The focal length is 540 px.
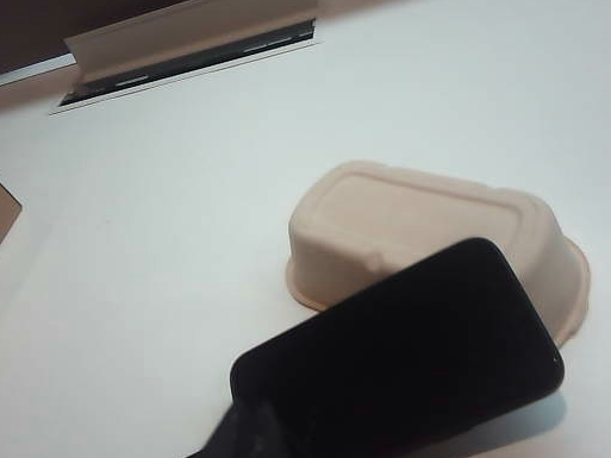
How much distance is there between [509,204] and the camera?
29.6cm

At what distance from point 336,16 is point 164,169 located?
11.93 inches

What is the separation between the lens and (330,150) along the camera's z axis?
18.72 inches

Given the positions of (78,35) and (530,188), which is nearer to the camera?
(530,188)

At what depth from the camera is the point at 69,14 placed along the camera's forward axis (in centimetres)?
77.9

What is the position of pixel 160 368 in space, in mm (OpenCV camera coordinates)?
(-97, 93, 364)

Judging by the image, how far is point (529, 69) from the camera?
0.47 meters

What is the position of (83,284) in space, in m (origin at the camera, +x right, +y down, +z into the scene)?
(-0.185, 0.047, 0.454)

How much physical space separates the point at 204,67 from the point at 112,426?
48.1 cm

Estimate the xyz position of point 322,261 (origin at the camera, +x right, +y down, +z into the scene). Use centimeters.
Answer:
(1.0, 2.0, 33.1)

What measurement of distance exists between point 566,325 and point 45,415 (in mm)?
329

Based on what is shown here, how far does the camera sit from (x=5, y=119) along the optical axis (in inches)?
30.70

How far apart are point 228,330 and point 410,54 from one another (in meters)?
0.34

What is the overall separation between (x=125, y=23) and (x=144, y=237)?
415 millimetres

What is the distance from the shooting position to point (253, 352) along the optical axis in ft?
1.00

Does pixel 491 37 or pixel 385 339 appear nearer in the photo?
pixel 385 339

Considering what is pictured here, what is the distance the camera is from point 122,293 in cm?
43.1

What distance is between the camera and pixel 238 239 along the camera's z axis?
430 millimetres

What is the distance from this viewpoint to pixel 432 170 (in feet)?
1.36

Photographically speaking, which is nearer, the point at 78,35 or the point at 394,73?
the point at 394,73

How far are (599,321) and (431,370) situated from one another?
0.11m

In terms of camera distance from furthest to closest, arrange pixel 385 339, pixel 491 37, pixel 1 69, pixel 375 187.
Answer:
pixel 1 69, pixel 491 37, pixel 375 187, pixel 385 339

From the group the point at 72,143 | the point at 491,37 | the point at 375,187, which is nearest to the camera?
the point at 375,187
